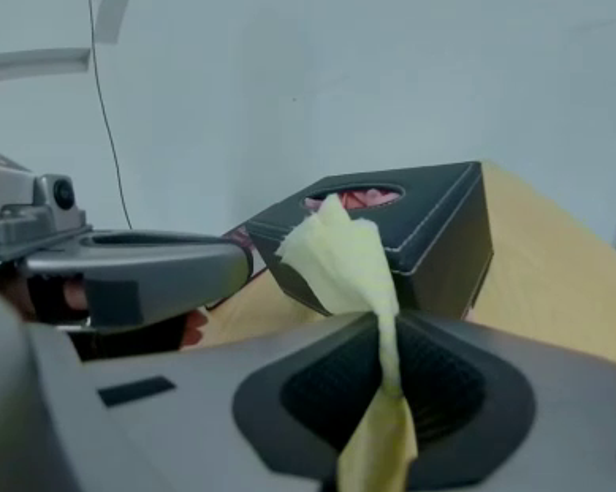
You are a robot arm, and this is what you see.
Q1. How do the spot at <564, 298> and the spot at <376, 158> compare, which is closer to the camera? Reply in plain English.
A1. When the spot at <564, 298> and the spot at <376, 158> are compared by distance to the camera, the closer is the spot at <564, 298>.

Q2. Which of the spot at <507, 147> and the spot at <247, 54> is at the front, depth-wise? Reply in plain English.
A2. Comparing how far the spot at <507, 147> and the spot at <247, 54> are from the camera, the nearer is the spot at <507, 147>.

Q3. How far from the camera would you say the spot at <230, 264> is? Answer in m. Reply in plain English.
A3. The spot at <230, 264> sits 0.120 metres from the camera.

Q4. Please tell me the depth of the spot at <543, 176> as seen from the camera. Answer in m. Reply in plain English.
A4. The distance between the lens and the spot at <543, 176> is 0.363 metres.

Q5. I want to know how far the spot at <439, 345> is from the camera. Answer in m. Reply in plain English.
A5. The depth of the spot at <439, 345> is 0.073 metres.

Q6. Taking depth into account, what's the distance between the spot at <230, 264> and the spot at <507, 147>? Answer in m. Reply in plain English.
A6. The spot at <507, 147> lies at a distance from the spot at <230, 264> of about 0.573 metres.

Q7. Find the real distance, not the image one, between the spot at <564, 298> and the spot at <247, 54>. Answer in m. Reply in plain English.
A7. A straight line from the spot at <564, 298> to the spot at <247, 54> would be 0.719 metres long.

